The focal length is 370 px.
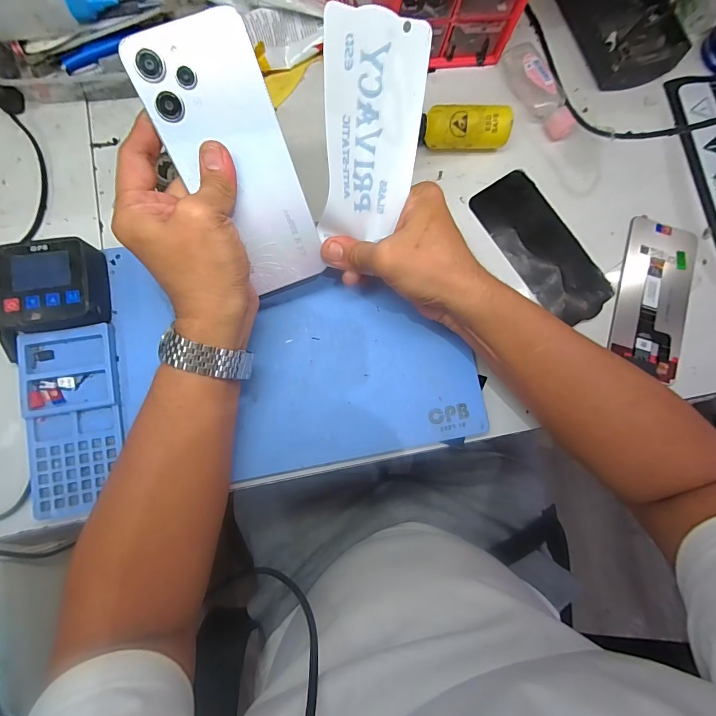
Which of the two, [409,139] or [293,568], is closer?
[409,139]

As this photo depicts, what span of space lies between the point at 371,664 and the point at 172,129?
1.238 ft

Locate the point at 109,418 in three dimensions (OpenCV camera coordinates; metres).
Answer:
(-0.207, 0.050, 0.304)

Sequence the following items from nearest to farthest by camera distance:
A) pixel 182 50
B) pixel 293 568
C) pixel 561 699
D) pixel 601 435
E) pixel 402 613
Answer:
pixel 561 699, pixel 182 50, pixel 601 435, pixel 402 613, pixel 293 568

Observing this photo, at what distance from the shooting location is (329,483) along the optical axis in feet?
1.643

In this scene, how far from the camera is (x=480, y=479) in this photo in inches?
19.97

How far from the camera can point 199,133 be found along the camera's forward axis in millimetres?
242

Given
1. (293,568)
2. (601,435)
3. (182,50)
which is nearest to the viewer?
(182,50)

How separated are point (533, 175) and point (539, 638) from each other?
41.9 cm

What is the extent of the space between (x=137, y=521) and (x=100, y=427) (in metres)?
0.106

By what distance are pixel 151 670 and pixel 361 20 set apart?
1.397ft

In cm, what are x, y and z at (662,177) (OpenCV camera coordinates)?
(32.0, -19.0, 38.3)

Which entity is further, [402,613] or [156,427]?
[402,613]

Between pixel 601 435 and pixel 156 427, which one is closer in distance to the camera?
pixel 156 427

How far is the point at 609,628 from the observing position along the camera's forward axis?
3.339 feet

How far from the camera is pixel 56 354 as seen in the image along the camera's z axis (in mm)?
309

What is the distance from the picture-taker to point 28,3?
0.299 m

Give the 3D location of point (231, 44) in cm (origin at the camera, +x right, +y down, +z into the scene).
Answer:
(-7.7, -19.2, 22.3)

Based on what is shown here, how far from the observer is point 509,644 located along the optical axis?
0.887ft

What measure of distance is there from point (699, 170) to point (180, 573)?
607 millimetres

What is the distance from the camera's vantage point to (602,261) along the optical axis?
366 millimetres

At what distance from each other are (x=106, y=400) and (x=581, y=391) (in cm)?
37.3

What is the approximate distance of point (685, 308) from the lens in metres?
0.362
